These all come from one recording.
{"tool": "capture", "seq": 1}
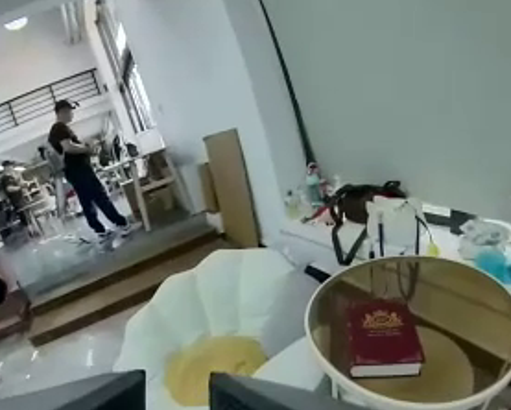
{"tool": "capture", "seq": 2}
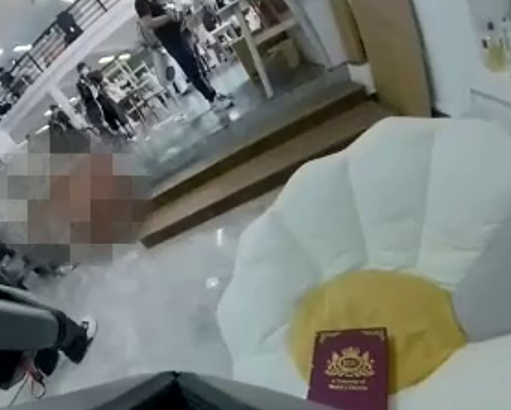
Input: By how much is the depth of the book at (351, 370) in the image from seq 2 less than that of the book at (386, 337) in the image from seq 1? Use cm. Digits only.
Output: 11
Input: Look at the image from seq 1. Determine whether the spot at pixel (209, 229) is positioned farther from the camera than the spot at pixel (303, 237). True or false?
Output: True
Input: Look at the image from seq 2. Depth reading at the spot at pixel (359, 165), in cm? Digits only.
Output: 81
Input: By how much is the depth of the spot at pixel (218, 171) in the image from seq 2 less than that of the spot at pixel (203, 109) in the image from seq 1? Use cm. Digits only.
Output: 36
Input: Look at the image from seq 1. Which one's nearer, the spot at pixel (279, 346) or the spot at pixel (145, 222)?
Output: spot at pixel (279, 346)
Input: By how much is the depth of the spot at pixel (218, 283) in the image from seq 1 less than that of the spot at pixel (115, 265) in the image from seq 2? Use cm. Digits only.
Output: 65
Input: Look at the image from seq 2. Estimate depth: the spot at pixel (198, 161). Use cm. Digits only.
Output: 214
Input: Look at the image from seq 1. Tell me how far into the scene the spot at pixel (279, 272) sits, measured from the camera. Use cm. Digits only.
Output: 116
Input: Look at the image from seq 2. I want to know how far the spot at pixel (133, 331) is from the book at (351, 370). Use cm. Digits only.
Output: 118
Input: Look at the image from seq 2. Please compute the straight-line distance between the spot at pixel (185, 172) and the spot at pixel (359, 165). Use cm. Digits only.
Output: 152
